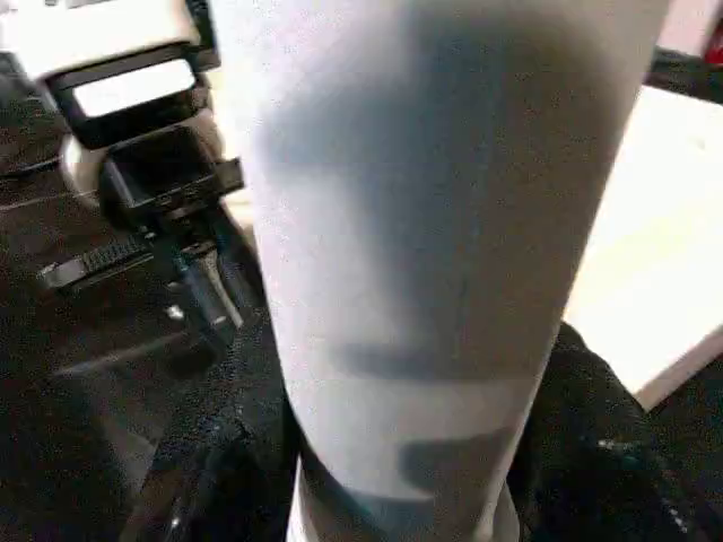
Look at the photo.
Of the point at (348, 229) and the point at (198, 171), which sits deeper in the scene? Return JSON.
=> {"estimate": "point at (198, 171)"}
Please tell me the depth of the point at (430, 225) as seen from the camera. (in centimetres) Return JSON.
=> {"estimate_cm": 4.7}
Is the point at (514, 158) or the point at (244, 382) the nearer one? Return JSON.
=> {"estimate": "point at (514, 158)"}
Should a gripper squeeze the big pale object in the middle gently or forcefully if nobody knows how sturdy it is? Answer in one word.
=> Gently
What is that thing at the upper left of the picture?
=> It looks like a black and white mechanical device with a bright white panel on it.
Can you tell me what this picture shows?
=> A large, pale, tapering object with soft shadows across it fills the middle of a blurry close-up, with a black and white mechanical device to the left and dark shapes around it.
